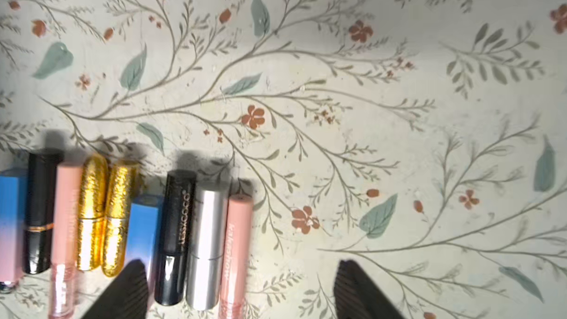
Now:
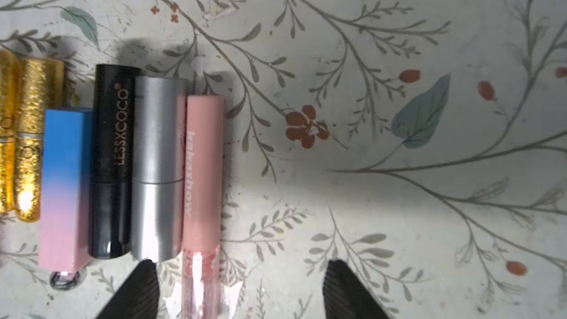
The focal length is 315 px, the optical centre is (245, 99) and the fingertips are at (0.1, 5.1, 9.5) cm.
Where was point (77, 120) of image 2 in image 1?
[154, 213]
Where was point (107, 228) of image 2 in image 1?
[169, 284]
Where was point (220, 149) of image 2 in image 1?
[248, 233]
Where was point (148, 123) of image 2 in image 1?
[204, 219]
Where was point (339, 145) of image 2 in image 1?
[326, 233]
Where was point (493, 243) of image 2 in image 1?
[416, 301]
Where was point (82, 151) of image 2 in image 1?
[156, 233]
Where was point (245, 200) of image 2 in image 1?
[261, 265]
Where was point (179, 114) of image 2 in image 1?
[224, 211]
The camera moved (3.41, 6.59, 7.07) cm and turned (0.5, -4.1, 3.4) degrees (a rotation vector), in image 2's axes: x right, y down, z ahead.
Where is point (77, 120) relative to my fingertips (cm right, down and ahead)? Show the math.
Same point in image 1: (154, 213)
Lens distortion: small
With the camera's turn undone = (154, 213) rotated by (-0.5, 4.1, -3.4) degrees = (185, 219)
Parallax in x = 185 − 77 = 108 px
Pixels from centre = 185 − 245 = -60 px
Depth = (focal length × move right − pixels from centre × move ahead) / parallax = (315 × 3.41 − (-60) × 7.07) / 108 = (1074.15 − (-424.2)) / 108 = 1498.35 / 108 = 13.9 cm
Right of the camera = (x − centre x) × depth / focal length = (77 − 245) × 13.9 / 315 = -7.4 cm
Down from the camera = (y − centre y) × depth / focal length = (120 − 99) × 13.9 / 315 = 0.9 cm
Offset = (right, down, depth) − fingertips = (-7.4, 0.9, 13.9) − (0.1, 5.1, 9.5) = (-7.5, -4.2, 4.4) cm
Between the fingers? no
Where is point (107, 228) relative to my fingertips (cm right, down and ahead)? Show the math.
Same point in image 1: (169, 284)
Lens distortion: small
With the camera's turn undone = (169, 284) rotated by (-0.5, 4.1, -3.4) degrees = (203, 289)
Parallax in x = 203 − 107 = 96 px
Pixels from centre = 203 − 245 = -42 px
Depth = (focal length × move right − pixels from centre × move ahead) / parallax = (315 × 3.41 − (-42) × 7.07) / 96 = (1074.15 − (-296.94)) / 96 = 1371.09 / 96 = 14.3 cm
Right of the camera ≈ -6.2 cm
Down from the camera ≈ 5.5 cm
Offset = (right, down, depth) − fingertips = (-6.2, 5.5, 14.3) − (0.1, 5.1, 9.5) = (-6.3, 0.4, 4.8) cm
Between the fingers? no
